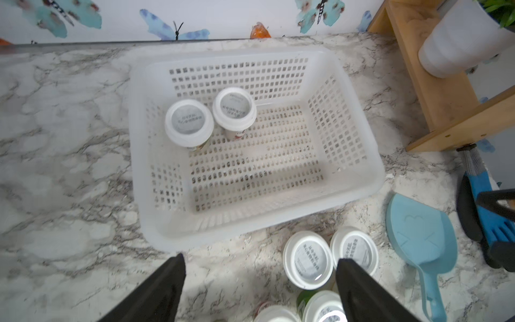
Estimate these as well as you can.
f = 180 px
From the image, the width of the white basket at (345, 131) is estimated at thirty-five centimetres.
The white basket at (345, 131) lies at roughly thirty-one centimetres from the camera.
